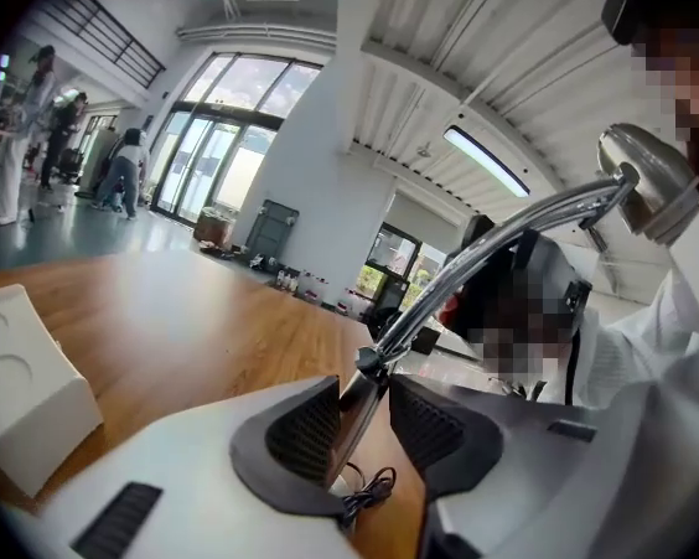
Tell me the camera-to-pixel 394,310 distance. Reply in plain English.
The camera is 3.0 metres from pixel 394,310.
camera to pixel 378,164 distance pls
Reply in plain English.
Roughly 3.0 metres from the viewpoint.
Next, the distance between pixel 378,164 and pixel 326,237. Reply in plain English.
Straight line: 1.6 metres.
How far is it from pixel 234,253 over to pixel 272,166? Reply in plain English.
Looks like 1.7 metres.
